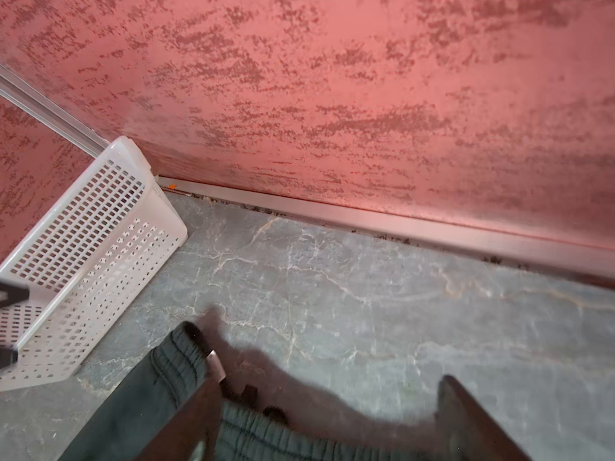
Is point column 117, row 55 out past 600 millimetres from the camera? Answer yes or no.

no

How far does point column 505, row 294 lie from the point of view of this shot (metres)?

Point column 505, row 294 sits about 0.233 metres away.

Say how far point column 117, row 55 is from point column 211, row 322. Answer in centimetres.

Roughly 28.5 centimetres.

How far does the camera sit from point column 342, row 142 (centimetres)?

Roughly 25.6 centimetres from the viewpoint.

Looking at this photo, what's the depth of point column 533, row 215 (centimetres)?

Roughly 22.6 centimetres from the viewpoint.

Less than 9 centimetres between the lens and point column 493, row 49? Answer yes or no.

no

